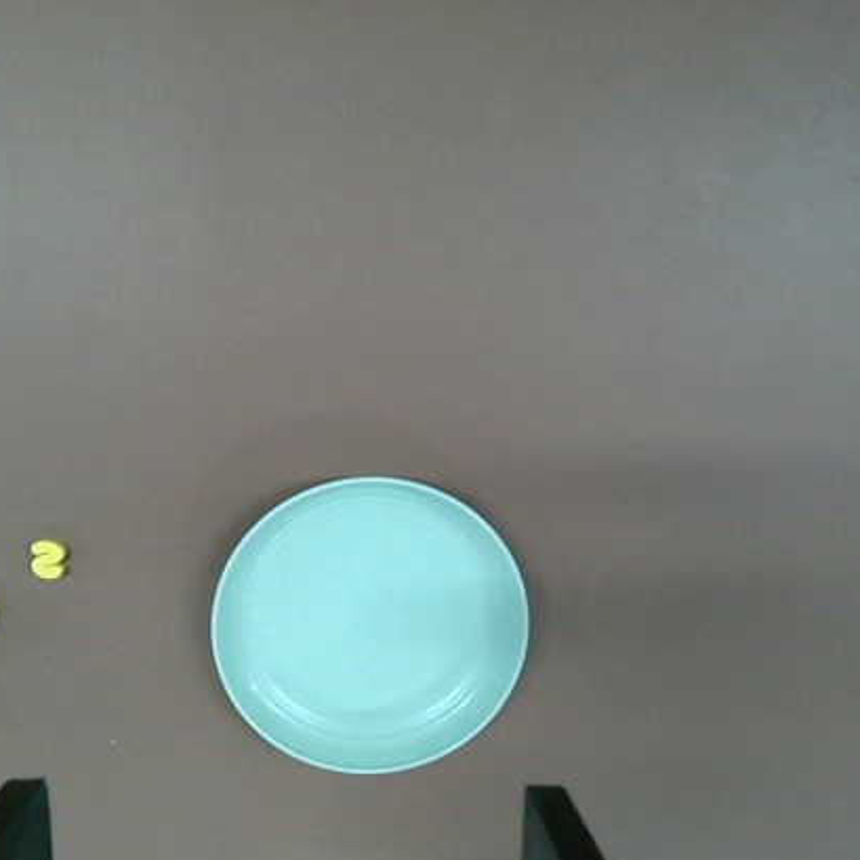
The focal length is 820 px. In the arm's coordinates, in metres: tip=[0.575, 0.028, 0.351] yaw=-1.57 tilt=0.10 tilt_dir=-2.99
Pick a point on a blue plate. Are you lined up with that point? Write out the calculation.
Blue plate: at (373, 608)
Going straight down, the gripper lands at: (315, 489)
Gap right in the picture ≈ 0.035 m
Gap up in the picture ≈ -0.083 m
Picture right, in the arm's axes = (cos(yaw), sin(yaw)) = (cos(-1.57), sin(-1.57)) = (0.001, -1.000)
Picture up, in the arm's axes = (-sin(yaw), cos(yaw)) = (1.000, 0.001)
Move = gap right * picture right + gap up * picture up = 0.035 * (0.001, -1.000) + (-0.083) * (1.000, 0.001) = (-0.083, -0.035) m
Goal = tip + move = (0.575, 0.028) + (-0.083, -0.035) = (0.492, -0.007) m
Length of the move = sqrt((-0.083)^2 + (-0.035)^2) = 0.090 m
Lined up (within 0.02 m)? 0.090 >= 0.02, so no
